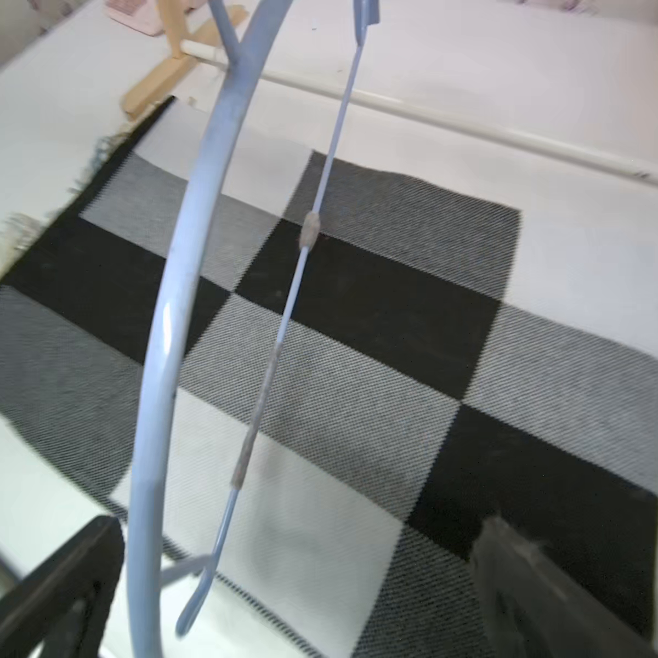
1. How far does the TCP still need to travel forward to reach the level of the black-and-white checked cloth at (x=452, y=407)? I need it in centimeters. Tell me briefly.
11.7 cm or so.
2. Which way must you shift to be aligned with the black-and-white checked cloth: left or right? Tell me briefly.
Right, judging by the image.
